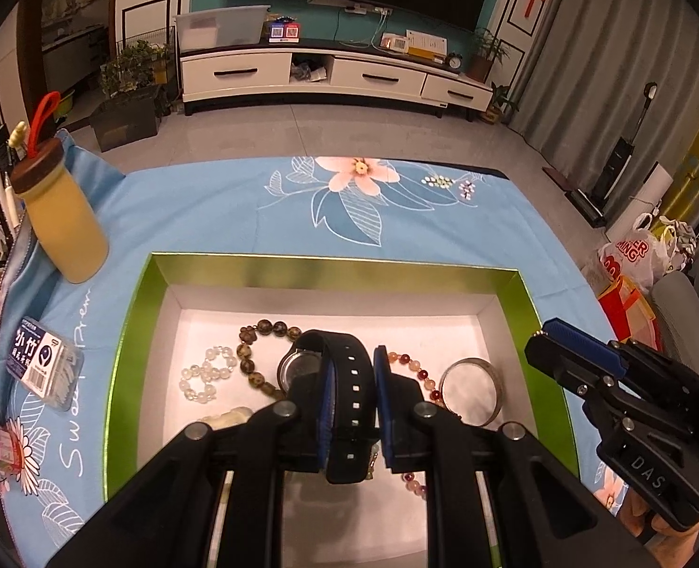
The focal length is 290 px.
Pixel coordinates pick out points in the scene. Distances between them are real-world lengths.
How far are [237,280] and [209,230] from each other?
11.8 centimetres

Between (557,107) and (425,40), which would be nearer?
(425,40)

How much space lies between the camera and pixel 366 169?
36.9cm

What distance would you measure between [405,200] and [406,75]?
62.62 inches

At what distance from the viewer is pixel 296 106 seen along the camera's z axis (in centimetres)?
145.4

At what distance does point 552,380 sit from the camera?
0.157 m

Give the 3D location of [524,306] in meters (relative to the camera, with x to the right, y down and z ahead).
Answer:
(0.135, 0.018, 0.194)

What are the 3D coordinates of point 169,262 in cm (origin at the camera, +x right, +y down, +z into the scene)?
(-11.8, -1.4, 16.4)

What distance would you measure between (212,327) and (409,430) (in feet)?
0.604

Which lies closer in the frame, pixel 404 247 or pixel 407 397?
pixel 407 397

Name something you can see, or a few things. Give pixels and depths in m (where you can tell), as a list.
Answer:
- brown lid [39, 166]
- black watch [349, 387]: 0.103 m
- blue floral cloth [401, 217]: 0.327 m
- small plastic case [42, 363]
- silver bangle [471, 391]
- dark bead bracelet [254, 354]

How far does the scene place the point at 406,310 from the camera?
0.237 m

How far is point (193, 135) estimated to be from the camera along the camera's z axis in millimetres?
1152

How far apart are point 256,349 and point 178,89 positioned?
1.787 meters

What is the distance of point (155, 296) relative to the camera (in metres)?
0.163

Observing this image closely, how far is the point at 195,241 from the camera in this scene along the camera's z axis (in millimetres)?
257

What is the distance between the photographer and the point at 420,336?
23.8 cm

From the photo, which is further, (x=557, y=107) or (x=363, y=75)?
(x=557, y=107)
